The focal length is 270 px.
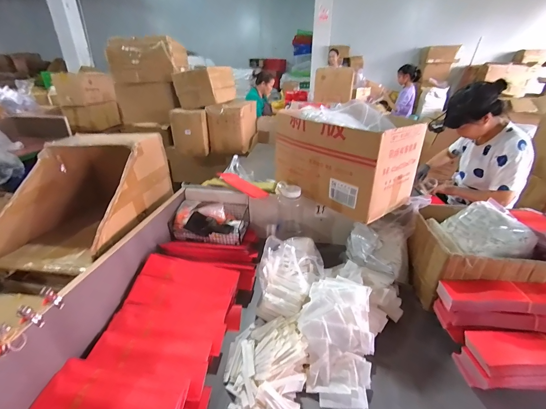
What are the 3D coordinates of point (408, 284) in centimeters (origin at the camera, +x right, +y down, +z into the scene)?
(44.4, 26.1, 88.3)

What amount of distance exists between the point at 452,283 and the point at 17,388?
962 millimetres

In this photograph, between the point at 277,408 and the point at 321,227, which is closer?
the point at 277,408

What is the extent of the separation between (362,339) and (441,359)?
252 mm

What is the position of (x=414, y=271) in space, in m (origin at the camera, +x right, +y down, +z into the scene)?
(0.454, 0.214, 0.863)

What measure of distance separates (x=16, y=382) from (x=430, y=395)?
2.730 ft

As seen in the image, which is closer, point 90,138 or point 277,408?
point 277,408

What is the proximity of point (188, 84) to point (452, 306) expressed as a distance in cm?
210.7

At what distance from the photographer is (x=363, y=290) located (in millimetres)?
680

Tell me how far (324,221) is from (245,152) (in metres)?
1.24

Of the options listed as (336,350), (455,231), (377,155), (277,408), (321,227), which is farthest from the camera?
(321,227)

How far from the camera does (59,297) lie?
1.878ft

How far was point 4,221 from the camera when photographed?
32.71 inches

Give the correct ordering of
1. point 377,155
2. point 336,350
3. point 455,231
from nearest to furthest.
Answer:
point 336,350 → point 377,155 → point 455,231

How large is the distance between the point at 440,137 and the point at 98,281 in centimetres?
201.8

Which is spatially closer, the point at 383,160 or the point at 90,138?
the point at 383,160

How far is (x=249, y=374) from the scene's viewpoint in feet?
1.95

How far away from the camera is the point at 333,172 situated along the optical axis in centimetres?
88.1

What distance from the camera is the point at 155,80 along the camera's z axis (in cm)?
218.3

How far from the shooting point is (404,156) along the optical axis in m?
0.83

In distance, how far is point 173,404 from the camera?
0.53 meters

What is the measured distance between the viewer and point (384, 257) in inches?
35.26

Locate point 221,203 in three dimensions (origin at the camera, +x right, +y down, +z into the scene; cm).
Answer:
(-20.4, -0.5, 107.2)
